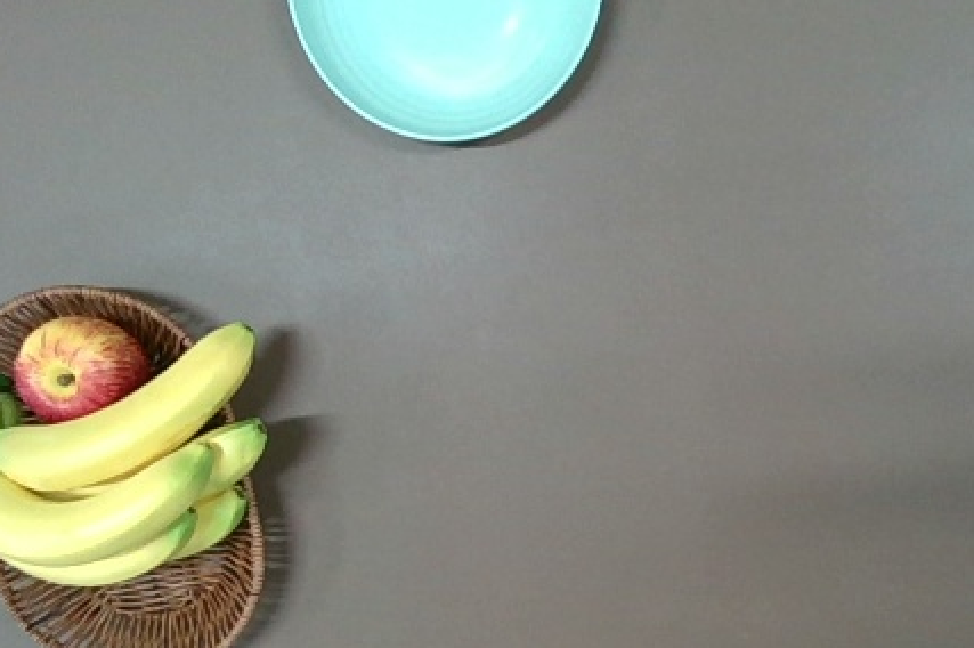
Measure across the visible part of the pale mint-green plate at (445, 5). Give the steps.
Physical size ≈ 19.2 cm
Edges: (293, 17), (598, 17)
Apparent size = 598 - 293 = 305 px
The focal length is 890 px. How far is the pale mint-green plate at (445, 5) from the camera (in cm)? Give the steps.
Distance = focal length × physical size / apparent size = 890 × 19.2 / 305 = 56.0 cm
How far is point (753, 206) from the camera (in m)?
0.581
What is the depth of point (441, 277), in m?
0.599
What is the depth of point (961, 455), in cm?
60.6
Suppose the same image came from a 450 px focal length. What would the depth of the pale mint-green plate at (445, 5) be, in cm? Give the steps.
Distance = focal length × physical size / apparent size = 450 × 19.2 / 305 = 28.3 cm
